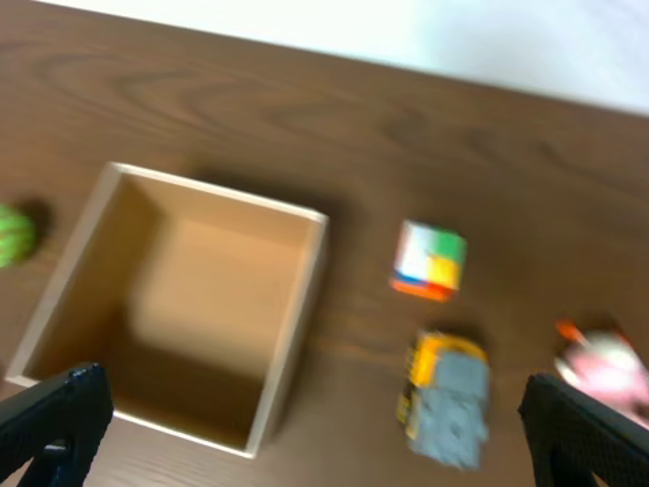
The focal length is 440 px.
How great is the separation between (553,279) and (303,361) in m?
0.256

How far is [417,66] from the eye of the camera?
0.514 meters

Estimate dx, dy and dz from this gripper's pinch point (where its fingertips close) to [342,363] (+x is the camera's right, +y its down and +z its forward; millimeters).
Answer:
(20, 77, 313)

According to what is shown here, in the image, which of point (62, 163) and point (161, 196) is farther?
point (62, 163)

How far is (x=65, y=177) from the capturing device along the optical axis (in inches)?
18.86

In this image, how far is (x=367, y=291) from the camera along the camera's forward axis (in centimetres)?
43.2

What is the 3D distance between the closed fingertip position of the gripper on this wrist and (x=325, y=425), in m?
0.321

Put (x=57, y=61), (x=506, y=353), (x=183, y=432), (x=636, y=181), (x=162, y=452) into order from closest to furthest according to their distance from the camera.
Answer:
(x=183, y=432)
(x=162, y=452)
(x=506, y=353)
(x=636, y=181)
(x=57, y=61)

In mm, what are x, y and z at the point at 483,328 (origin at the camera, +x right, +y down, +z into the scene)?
(150, 80, 418)

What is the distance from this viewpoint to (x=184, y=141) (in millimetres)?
493

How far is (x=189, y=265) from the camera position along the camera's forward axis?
17.40 inches

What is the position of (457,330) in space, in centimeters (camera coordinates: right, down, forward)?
(12.5, 8.2, 41.7)

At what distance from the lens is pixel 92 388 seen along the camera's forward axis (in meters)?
0.089

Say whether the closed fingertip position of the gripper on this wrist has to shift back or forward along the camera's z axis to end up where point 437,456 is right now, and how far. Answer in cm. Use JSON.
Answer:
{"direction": "forward", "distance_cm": 22.7}

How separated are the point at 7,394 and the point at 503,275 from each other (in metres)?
0.488

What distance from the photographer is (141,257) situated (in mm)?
441

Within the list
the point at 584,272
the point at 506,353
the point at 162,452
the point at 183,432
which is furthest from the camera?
the point at 584,272

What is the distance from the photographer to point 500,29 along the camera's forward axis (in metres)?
0.428

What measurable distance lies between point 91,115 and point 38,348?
0.303 metres

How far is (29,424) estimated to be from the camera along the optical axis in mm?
70

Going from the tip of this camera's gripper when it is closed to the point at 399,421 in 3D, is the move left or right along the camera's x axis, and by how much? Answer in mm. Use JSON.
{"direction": "right", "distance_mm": 69}

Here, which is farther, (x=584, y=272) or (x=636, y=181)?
(x=636, y=181)

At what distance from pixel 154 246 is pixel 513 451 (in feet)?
1.270

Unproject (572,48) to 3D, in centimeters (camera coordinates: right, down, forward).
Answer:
(24.2, -19.1, 43.0)

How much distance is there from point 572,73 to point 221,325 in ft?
1.459

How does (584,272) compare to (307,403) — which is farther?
(584,272)

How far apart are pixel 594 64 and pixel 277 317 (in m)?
0.403
